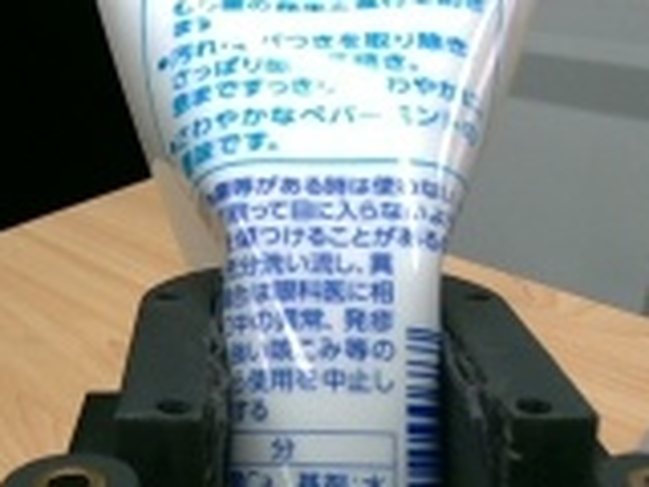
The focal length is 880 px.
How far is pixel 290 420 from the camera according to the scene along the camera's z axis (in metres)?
0.085

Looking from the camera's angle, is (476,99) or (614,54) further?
(614,54)

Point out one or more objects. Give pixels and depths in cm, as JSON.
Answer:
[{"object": "tube", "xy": [322, 213], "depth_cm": 9.2}]

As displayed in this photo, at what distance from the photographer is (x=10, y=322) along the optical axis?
1.387 ft

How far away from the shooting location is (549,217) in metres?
1.493

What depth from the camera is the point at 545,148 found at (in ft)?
4.801

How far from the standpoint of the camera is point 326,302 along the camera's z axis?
8.9 cm

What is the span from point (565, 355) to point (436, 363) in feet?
1.070

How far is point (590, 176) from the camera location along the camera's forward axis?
4.679 feet

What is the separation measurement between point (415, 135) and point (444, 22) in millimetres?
13

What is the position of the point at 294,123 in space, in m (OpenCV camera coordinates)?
(-0.003, -0.013, 0.094)

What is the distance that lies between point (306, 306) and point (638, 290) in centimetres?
143.2

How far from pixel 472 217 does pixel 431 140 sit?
152.0 centimetres

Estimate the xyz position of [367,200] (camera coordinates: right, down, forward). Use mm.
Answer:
(4, -4, 92)

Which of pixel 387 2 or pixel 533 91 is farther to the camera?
pixel 533 91

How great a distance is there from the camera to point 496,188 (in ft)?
5.077

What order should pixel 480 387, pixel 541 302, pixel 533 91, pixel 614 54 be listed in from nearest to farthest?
pixel 480 387 → pixel 541 302 → pixel 614 54 → pixel 533 91

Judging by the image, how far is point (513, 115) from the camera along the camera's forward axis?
1483 millimetres
